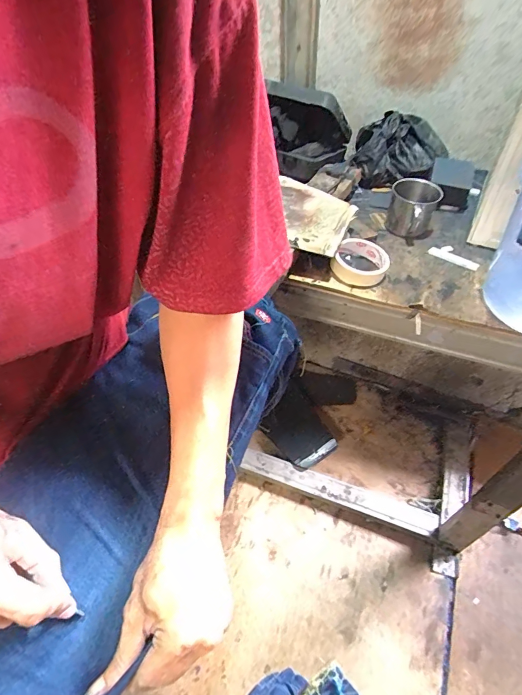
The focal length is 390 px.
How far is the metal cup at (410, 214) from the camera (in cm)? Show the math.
Edge pixels: (423, 179), (399, 237)
True size: about 11.3 cm
Size in the image = sqrt((423 - 399)^2 + (237 - 179)^2) = 63 px
Distance from the camera = focal length * true size / size in the image = 390 * 11.3 / 63 = 70.0 cm
